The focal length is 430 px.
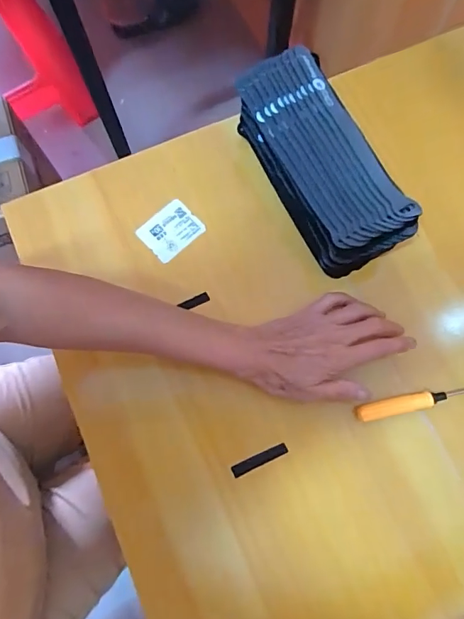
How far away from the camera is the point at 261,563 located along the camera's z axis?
0.392 meters

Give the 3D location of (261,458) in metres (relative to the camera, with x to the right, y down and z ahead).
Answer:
(0.027, 0.137, 0.403)

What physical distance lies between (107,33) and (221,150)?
3.157 feet

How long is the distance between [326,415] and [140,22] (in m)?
1.185

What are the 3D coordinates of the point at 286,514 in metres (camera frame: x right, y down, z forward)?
(0.050, 0.189, 0.405)

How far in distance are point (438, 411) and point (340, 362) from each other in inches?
4.71

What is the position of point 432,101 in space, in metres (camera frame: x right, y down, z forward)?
(0.239, -0.247, 0.506)

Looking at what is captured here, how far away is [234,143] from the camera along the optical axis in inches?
20.08

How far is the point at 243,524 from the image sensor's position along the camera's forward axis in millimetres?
406

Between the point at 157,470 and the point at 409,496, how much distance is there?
240mm

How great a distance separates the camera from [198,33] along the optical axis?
3.743 feet

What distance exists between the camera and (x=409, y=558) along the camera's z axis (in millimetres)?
388

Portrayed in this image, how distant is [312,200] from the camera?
393 mm

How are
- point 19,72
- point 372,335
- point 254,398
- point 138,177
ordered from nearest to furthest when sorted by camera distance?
point 372,335 < point 254,398 < point 138,177 < point 19,72

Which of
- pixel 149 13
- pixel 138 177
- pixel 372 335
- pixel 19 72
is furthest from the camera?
pixel 19 72

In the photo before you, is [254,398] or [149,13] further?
[149,13]

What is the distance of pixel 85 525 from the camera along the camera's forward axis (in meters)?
0.457

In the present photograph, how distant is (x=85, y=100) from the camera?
1052 millimetres

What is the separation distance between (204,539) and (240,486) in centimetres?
5.5

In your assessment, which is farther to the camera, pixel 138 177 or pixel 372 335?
pixel 138 177

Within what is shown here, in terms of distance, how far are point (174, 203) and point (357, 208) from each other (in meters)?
0.192

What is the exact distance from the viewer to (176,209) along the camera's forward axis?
0.461 meters

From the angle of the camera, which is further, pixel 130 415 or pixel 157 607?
pixel 130 415
